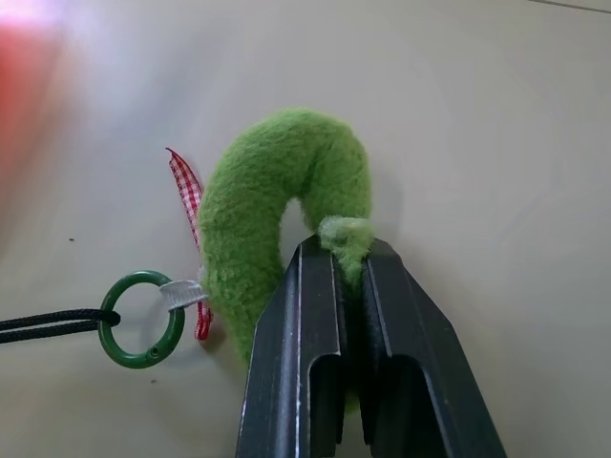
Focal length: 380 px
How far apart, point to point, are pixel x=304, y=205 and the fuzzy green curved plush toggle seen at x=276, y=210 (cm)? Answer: Looks like 0.9 centimeters.
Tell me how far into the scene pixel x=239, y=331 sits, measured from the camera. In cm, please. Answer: 8.5 centimeters or so.
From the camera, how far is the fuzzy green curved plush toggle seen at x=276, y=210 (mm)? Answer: Its depth is about 92 millimeters.
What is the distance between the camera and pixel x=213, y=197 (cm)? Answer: Roughly 9.0 centimeters from the viewpoint.
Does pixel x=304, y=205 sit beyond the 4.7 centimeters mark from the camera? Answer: yes
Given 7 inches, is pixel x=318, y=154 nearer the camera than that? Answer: yes
